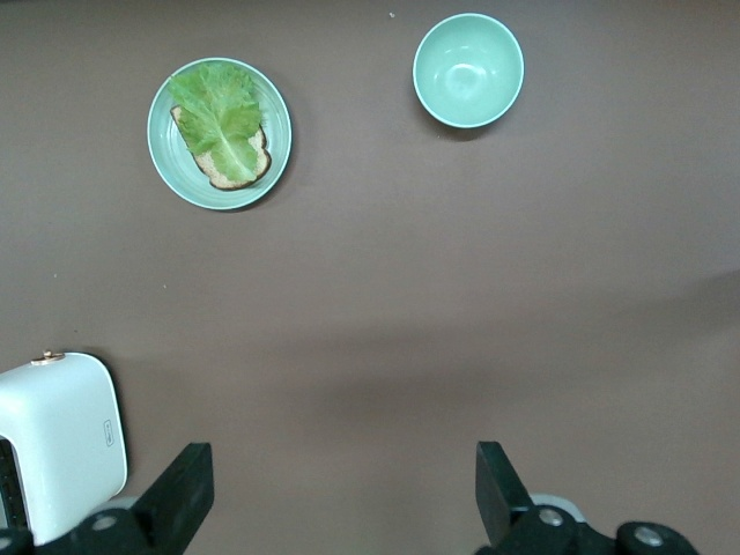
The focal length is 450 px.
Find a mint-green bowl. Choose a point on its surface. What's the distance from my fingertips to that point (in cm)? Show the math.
Where the fingertips would meet: pixel (345, 452), depth ~ 16.4 cm
Mint-green bowl: pixel (468, 60), depth ~ 57.8 cm
Forward = object depth - fingertip depth = 57.8 - 16.4 = 41.4 cm
Right of the fingertips ~ 13.4 cm
Down from the fingertips ~ -35.0 cm
Distance = sqrt(forward**2 + right**2 + down**2) = sqrt(41.4**2 + 13.4**2 + (-35.0)**2) = 55.8 cm
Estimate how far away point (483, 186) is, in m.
0.61
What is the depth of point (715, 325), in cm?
61.9
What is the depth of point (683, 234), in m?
0.60
